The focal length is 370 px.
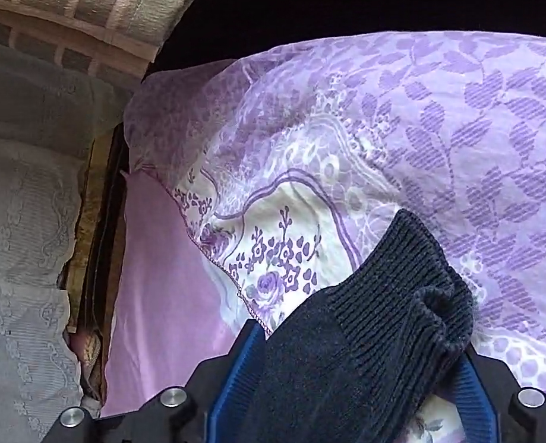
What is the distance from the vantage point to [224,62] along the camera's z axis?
0.292m

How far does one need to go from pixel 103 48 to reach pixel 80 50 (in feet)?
0.077

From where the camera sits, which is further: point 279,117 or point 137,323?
point 137,323

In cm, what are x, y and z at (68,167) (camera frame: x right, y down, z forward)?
(-41.2, -10.7, 64.0)

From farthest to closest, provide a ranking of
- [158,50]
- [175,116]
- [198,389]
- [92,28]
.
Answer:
[175,116] → [158,50] → [92,28] → [198,389]

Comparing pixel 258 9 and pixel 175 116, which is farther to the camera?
pixel 175 116

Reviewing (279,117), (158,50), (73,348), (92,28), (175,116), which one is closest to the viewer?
(279,117)

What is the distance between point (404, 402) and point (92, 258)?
72.0 cm

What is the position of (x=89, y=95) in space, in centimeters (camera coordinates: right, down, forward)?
(-36.8, -23.8, 61.9)

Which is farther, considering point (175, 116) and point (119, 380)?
point (119, 380)

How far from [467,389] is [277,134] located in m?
0.150

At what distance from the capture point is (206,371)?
92 mm

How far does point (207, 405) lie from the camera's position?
3.04 inches

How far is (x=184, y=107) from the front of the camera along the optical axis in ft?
1.163

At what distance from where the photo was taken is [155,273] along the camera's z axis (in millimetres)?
370

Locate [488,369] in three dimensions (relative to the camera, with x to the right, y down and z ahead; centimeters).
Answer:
(5.2, 3.8, 7.4)

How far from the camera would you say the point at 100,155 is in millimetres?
654

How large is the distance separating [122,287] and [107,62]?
31.9 centimetres

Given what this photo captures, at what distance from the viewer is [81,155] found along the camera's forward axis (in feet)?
2.130

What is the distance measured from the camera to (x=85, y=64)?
0.270 metres

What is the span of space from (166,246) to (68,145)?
0.461 metres

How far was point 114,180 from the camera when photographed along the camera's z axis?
0.671 m

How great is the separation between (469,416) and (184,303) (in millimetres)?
244
